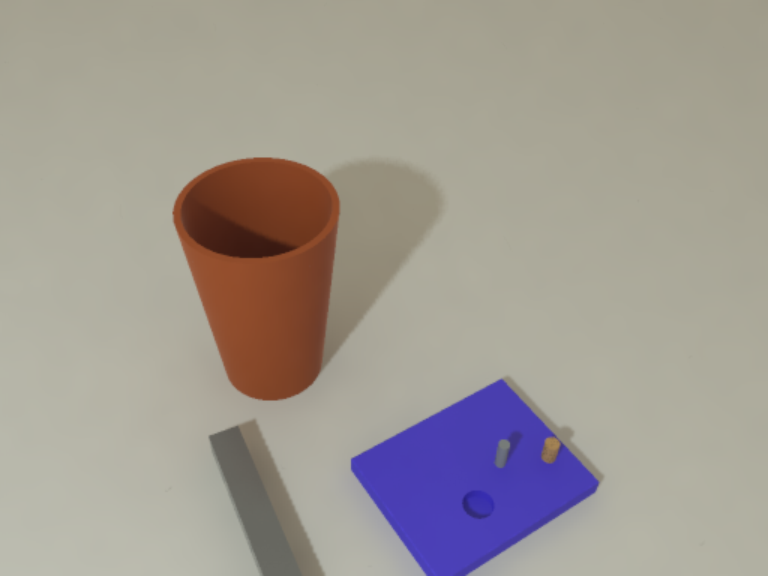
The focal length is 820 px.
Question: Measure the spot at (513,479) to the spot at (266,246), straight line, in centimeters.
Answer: about 15.0 centimetres

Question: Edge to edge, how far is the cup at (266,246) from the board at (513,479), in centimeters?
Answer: about 4.7 centimetres

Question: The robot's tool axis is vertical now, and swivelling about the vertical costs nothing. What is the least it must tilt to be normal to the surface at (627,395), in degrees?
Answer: about 0 deg

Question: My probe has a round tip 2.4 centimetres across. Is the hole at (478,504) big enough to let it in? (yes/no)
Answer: no

